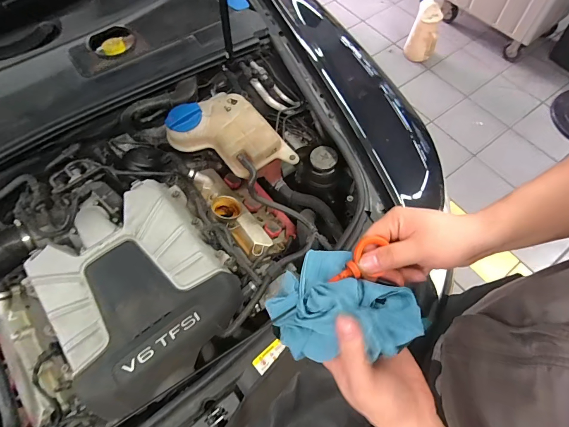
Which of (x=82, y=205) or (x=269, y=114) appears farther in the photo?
(x=269, y=114)

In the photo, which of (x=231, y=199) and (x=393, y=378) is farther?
(x=231, y=199)

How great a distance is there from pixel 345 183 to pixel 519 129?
1.442 m

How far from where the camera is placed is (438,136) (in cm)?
184.5

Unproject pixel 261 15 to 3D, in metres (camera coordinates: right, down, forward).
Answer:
(-0.062, -0.564, 0.958)

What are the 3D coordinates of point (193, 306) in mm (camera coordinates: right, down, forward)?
(-170, 177, 648)

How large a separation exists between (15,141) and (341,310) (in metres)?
0.870

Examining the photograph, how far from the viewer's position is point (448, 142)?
181.6 centimetres

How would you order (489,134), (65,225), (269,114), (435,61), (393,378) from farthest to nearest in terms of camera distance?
1. (435,61)
2. (489,134)
3. (269,114)
4. (65,225)
5. (393,378)

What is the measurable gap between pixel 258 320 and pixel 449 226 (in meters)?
0.565

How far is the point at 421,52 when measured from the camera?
7.103ft

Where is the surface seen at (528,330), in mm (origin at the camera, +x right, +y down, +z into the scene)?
(211, 101, 270)

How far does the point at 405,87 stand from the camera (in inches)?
79.46

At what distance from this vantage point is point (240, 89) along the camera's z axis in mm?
907

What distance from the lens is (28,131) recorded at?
80.5 cm

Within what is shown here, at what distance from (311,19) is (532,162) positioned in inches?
56.91

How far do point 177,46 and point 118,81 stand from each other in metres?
0.174

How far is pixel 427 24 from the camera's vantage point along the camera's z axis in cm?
197.1

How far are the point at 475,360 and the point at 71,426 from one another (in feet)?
2.308

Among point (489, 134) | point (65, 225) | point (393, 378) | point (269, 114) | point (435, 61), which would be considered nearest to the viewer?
point (393, 378)

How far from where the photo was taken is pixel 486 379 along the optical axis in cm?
31.8

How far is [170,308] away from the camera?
652mm
